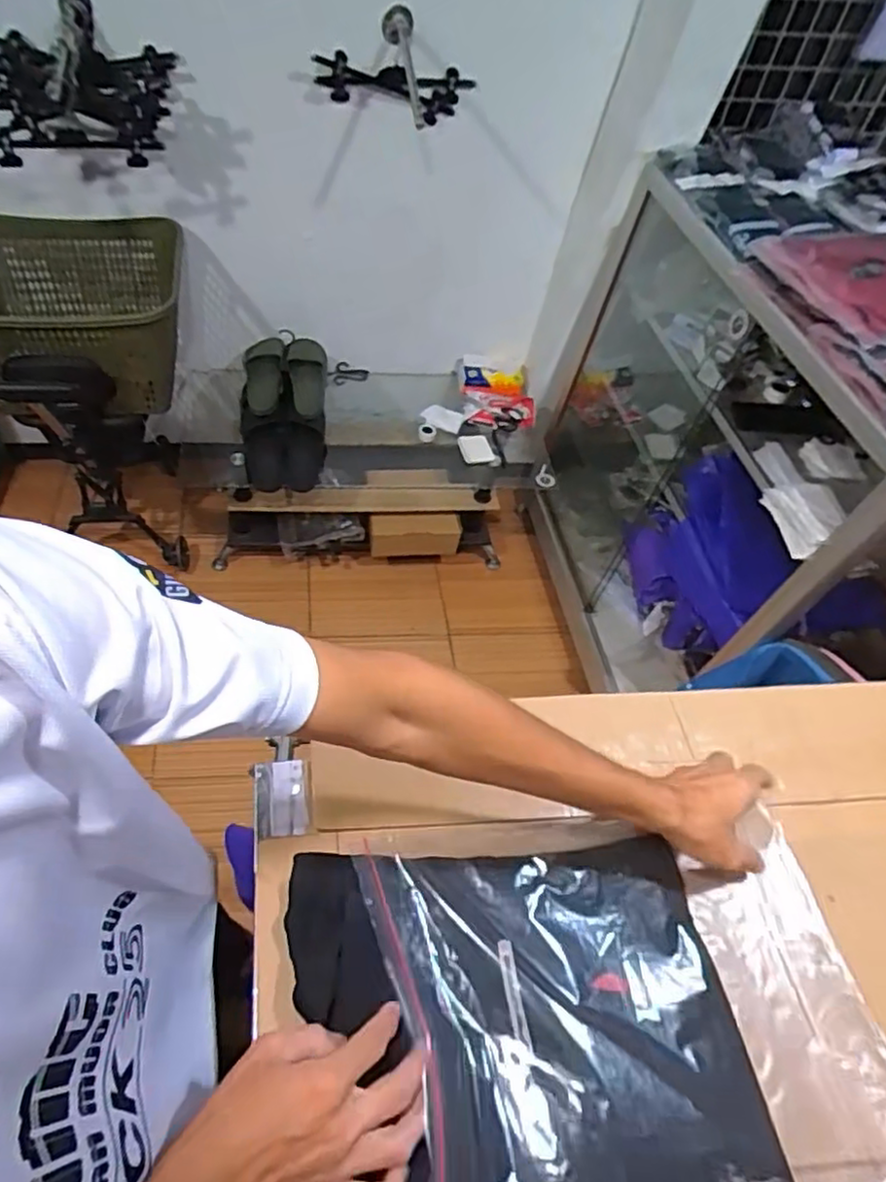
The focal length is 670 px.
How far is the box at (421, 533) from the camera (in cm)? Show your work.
Edges: (368, 537), (461, 535)
Real span ~ 26.8 cm
Span in the image = sqrt((461 - 368)**2 + (537 - 535)**2) = 93 px
Depth = focal length * real span / span in the image = 670 * 26.8 / 93 = 193.1 cm
